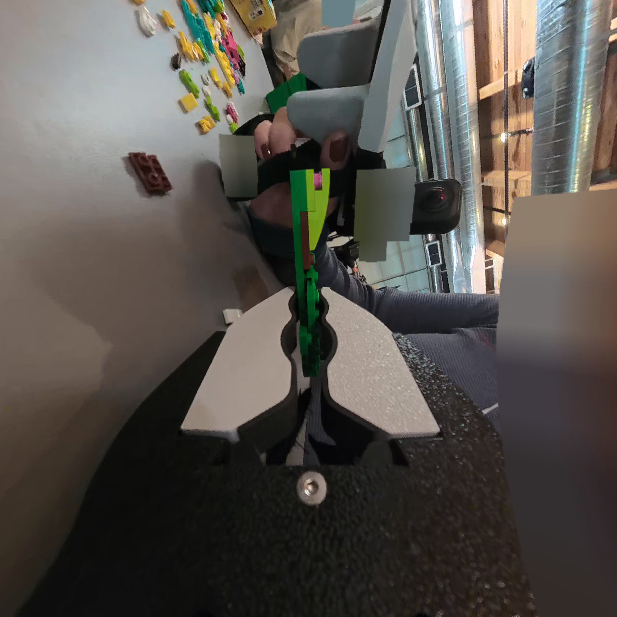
Operator: How far is pixel column 254, row 343 from where the picture was taken, in inches?
Robot: I'd say 3.6 in.
Operator: Out of pixel column 241, row 59 and pixel column 154, row 376, which is closer in?
Robot: Pixel column 154, row 376 is nearer the lens.
Operator: How far does pixel column 241, row 59 sit from pixel column 488, row 134, in inches?
Robot: About 223.3 in, straight-line.
Operator: From this vantage point, how far off is pixel column 440, row 31, in inches?
Robot: 158.5 in, roughly.
Operator: Pixel column 488, row 134 closer than pixel column 95, row 4? (Y/N)
Robot: N.
Operator: Guess how far pixel column 337, row 448 is from the lens. [inches]
Robot: It's 9.2 in away.
